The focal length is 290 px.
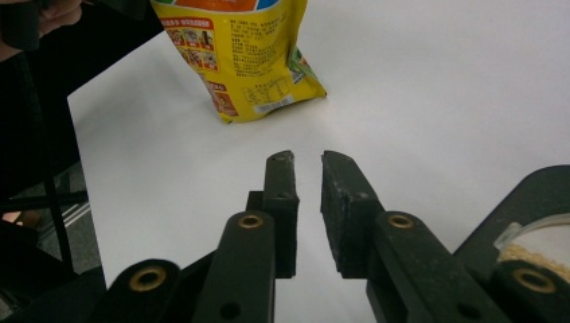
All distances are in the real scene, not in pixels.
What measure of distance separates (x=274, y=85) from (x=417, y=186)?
0.399 feet

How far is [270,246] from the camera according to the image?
63mm

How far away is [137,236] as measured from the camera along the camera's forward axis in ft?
0.787

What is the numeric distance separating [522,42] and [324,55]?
0.506 ft

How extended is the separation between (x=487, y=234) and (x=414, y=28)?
9.14 inches

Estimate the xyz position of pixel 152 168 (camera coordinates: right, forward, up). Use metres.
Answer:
(-0.124, 0.274, -0.007)

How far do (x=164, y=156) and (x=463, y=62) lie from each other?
269 millimetres

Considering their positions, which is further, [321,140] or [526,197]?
[321,140]

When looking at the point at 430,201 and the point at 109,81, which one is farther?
the point at 109,81

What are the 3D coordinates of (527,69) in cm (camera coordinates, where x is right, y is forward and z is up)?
(17.3, 20.7, 6.5)

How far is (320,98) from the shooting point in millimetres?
253

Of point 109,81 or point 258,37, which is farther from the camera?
point 109,81

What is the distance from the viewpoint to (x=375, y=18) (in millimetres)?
286

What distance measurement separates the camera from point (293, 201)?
7.7 cm

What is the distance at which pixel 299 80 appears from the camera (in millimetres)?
229

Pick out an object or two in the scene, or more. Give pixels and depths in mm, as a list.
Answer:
- pouch [234,54]: 197 mm

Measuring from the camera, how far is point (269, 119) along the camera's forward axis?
25.9 cm

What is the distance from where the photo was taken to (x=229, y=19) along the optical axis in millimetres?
183
